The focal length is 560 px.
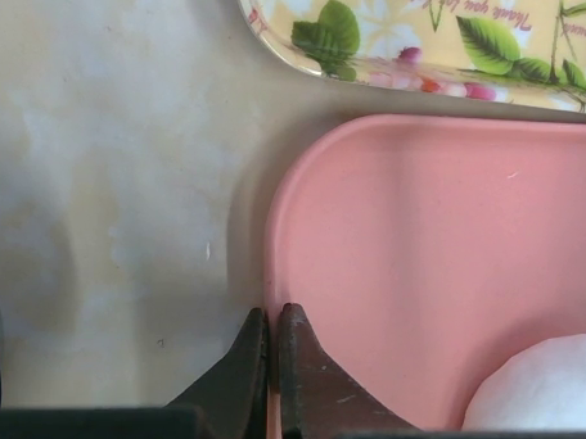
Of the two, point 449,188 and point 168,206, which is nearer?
point 168,206

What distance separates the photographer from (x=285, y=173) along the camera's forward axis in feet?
0.494

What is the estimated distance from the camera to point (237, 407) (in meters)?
0.081

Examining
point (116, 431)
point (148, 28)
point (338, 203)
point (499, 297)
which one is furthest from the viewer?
point (499, 297)

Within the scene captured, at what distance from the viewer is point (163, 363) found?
5.59 inches

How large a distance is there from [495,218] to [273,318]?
0.081 metres

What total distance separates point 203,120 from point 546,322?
0.136 meters

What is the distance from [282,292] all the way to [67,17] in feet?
0.280

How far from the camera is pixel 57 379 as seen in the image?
5.20 inches

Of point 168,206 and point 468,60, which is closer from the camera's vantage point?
point 168,206

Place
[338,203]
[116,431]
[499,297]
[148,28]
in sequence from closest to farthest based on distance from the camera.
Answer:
1. [116,431]
2. [148,28]
3. [338,203]
4. [499,297]

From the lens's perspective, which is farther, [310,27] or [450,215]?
[450,215]

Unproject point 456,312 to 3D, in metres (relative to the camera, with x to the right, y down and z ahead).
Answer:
(0.052, 0.030, 0.176)

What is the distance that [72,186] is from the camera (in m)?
0.131

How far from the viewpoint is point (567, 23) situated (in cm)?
18.3

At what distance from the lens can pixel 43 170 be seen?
12.8cm

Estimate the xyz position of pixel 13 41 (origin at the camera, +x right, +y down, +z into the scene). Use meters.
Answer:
(-0.063, -0.040, 0.124)

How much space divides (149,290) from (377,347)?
0.229ft

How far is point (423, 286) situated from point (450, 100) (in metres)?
0.057

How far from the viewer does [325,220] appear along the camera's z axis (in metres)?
0.155

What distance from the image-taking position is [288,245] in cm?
15.2

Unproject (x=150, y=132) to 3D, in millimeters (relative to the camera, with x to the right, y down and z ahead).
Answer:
(-35, -21, 137)

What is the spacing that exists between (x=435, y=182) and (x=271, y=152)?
5.2 centimetres
